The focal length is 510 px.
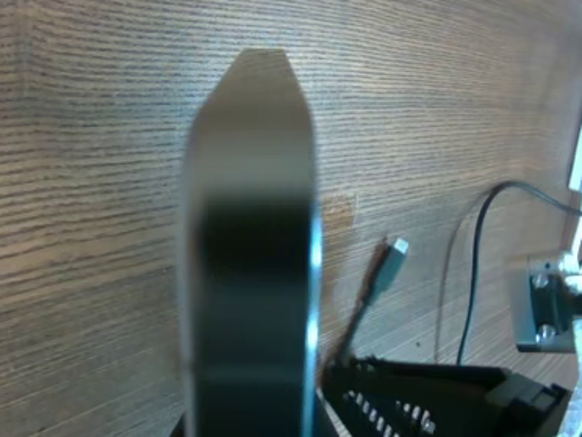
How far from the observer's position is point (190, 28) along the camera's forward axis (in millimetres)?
165

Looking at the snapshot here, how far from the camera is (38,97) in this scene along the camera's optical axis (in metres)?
0.135

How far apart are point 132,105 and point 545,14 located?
1.077 feet

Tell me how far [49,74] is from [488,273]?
349mm

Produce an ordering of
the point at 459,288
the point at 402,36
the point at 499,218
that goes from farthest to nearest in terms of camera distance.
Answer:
the point at 499,218
the point at 459,288
the point at 402,36

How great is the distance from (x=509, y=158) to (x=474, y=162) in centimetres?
5.4

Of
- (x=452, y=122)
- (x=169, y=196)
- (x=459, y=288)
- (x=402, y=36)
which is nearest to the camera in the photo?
(x=169, y=196)

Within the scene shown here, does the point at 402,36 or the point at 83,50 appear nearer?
the point at 83,50

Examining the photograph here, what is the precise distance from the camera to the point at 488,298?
1.341ft

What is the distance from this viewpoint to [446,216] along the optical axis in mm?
325

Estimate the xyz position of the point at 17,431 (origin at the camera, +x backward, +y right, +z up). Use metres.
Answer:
(-0.152, -0.085, -0.066)

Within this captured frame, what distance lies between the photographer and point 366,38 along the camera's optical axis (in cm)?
23.1

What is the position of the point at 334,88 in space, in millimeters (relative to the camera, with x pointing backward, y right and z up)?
(-222, 18, 57)

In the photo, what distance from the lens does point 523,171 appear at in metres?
0.400

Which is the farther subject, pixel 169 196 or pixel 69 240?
pixel 169 196

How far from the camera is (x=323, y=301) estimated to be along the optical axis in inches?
9.91

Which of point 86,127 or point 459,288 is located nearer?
point 86,127

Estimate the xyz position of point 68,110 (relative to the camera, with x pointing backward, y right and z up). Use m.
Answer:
(-0.142, -0.064, 0.031)

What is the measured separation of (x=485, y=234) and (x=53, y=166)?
1.030 feet

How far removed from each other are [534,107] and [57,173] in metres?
0.354

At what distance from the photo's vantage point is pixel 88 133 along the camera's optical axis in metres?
0.148

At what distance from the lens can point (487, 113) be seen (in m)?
0.334

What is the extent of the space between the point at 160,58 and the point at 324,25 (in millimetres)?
80
